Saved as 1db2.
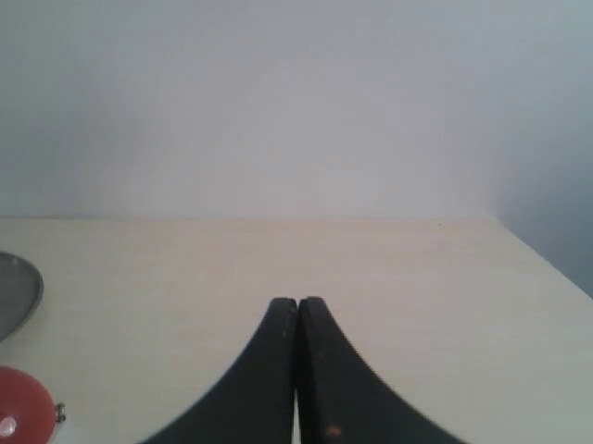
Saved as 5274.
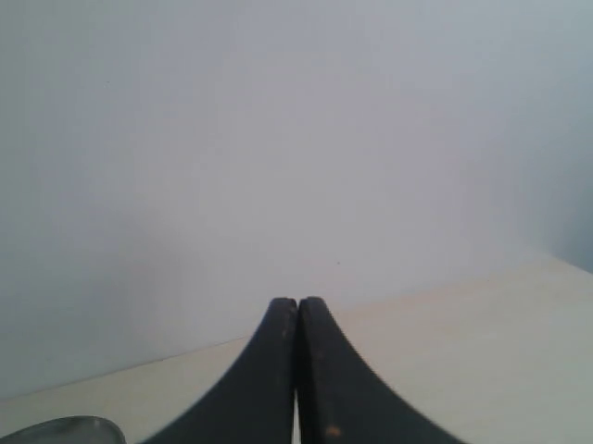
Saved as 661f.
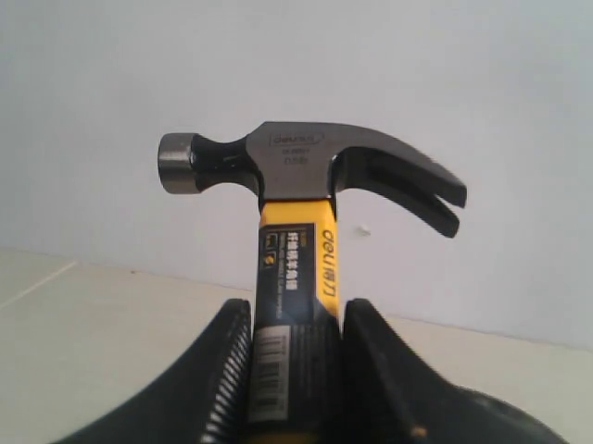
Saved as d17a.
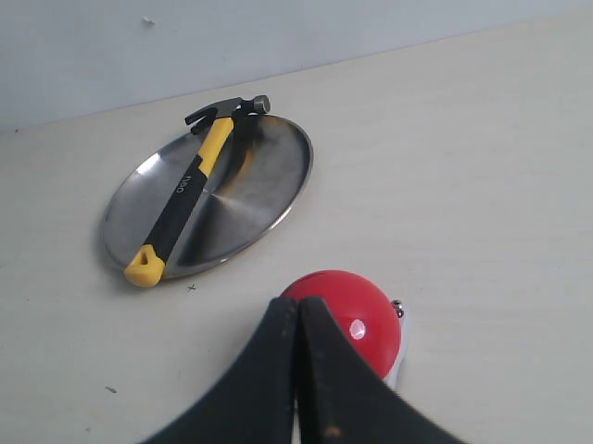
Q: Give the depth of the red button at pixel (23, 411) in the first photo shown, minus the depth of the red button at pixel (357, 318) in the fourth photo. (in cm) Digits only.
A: -10.8
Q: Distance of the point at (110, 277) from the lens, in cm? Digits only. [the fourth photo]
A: 47.9
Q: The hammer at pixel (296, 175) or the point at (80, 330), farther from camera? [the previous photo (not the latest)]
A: point at (80, 330)
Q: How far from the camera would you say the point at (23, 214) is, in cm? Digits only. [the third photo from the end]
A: 61.5
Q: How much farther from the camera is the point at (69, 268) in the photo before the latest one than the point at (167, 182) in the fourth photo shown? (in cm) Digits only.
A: 18.4
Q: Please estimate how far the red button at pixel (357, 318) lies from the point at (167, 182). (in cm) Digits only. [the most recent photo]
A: 34.5
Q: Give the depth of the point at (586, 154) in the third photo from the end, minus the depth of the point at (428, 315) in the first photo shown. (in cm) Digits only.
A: 16.7
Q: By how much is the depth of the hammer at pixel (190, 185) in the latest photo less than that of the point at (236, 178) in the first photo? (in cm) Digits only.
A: 18.3
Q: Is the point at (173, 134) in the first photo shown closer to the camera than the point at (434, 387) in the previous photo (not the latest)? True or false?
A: False
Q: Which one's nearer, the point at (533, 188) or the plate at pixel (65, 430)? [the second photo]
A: plate at pixel (65, 430)
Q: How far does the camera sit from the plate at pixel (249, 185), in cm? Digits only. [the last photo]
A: 50.8
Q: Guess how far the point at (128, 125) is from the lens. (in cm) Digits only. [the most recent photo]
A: 71.5
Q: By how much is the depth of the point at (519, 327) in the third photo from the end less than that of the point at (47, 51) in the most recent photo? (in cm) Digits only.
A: 16.0
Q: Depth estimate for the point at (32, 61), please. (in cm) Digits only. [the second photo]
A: 57.6
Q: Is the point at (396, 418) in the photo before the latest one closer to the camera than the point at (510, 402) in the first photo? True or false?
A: True
